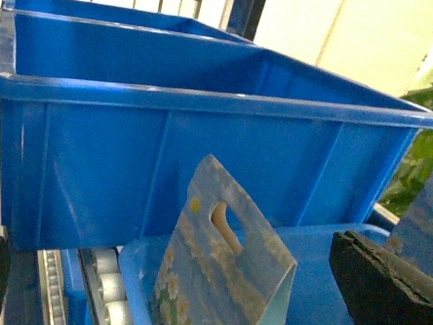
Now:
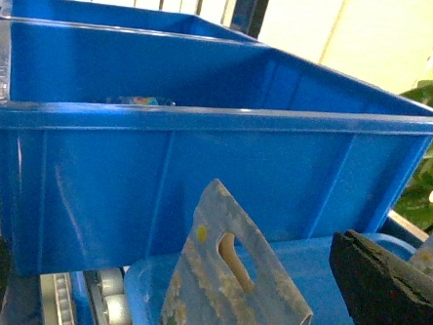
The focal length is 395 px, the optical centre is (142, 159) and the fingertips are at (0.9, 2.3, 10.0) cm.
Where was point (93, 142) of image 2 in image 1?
[94, 118]
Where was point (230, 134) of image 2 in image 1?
[224, 117]
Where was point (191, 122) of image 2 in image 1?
[188, 103]
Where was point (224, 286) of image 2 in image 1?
[215, 251]
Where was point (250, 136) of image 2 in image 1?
[243, 119]
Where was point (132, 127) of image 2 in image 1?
[131, 104]
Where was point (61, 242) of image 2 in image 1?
[60, 219]
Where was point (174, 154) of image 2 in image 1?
[170, 134]
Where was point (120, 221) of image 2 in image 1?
[116, 199]
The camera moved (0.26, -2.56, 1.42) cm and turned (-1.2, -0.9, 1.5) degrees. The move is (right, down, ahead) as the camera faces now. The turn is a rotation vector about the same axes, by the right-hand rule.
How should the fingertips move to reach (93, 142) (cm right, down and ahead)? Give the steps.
Match in image 1: (94, 118)
Lens distortion: small
Corrected for the turn = (94, 118) rotated by (1.2, 0.9, -1.5) degrees = (99, 111)
Disparity in y = 111 - 142 = -31 px
Pixels from centre = 111 - 159 = -48 px
Depth = (focal length * move down - pixels from centre * move ahead) / disparity = (395 * (-2.56) - (-48) * 1.42) / (-31) = (-1011.2 - (-68.16)) / (-31) = -943.04 / (-31) = 30.4 cm
Right of the camera = (x - centre x) * depth / focal length = (93 - 142) * 30.4 / 395 = -3.8 cm
Down from the camera = (y - centre y) * depth / focal length = (142 - 159) * 30.4 / 395 = -1.3 cm
Offset = (right, down, depth) - fingertips = (-3.8, -1.3, 30.4) - (0.9, 2.3, 10.0) = (-4.7, -3.6, 20.4) cm
If I closed now, would that point be between the fingertips? no
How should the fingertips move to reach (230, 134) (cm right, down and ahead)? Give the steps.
Match in image 1: (224, 117)
Lens distortion: small
Corrected for the turn = (224, 117) rotated by (1.2, 0.9, -1.5) degrees = (229, 106)
Disparity in y = 106 - 134 = -28 px
Pixels from centre = 106 - 159 = -53 px
Depth = (focal length * move down - pixels from centre * move ahead) / disparity = (395 * (-2.56) - (-53) * 1.42) / (-28) = (-1011.2 - (-75.26)) / (-28) = -935.94 / (-28) = 33.4 cm
Right of the camera = (x - centre x) * depth / focal length = (230 - 142) * 33.4 / 395 = 7.4 cm
Down from the camera = (y - centre y) * depth / focal length = (134 - 159) * 33.4 / 395 = -2.1 cm
Offset = (right, down, depth) - fingertips = (7.4, -2.1, 33.4) - (0.9, 2.3, 10.0) = (6.5, -4.4, 23.4) cm
If I closed now, would that point be between the fingertips? no
